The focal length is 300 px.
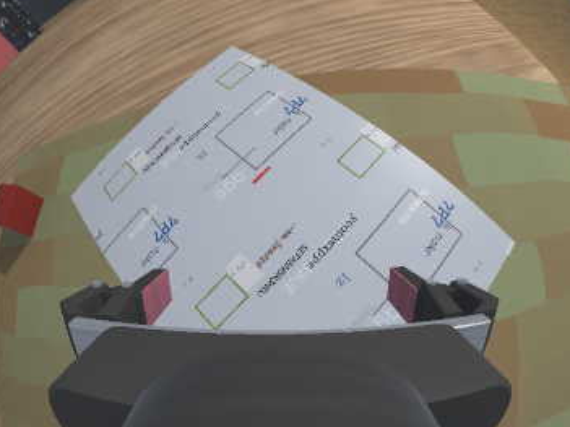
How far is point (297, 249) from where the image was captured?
181 millimetres

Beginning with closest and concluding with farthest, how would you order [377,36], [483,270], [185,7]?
[483,270]
[377,36]
[185,7]

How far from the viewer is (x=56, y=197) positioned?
0.224 meters

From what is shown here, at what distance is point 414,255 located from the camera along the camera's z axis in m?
0.170

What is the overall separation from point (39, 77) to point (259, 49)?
15.06 inches

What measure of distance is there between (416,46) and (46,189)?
39.3 centimetres

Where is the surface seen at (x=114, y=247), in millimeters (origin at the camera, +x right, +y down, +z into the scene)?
(-129, 24, 197)

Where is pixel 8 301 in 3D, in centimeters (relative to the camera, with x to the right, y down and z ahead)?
(-27.6, 8.2, 19.3)

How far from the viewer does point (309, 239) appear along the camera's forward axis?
182 millimetres

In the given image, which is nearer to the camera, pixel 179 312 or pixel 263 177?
pixel 179 312

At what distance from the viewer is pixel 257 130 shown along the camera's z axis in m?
0.215

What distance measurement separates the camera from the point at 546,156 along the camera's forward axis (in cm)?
18.2

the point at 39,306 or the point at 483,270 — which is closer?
the point at 483,270

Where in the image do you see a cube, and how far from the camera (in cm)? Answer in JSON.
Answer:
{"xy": [15, 210], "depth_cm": 19.1}

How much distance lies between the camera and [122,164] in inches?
8.76

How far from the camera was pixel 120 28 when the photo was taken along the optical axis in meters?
0.322

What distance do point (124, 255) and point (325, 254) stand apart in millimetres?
144

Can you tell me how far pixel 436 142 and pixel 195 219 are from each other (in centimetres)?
18.3
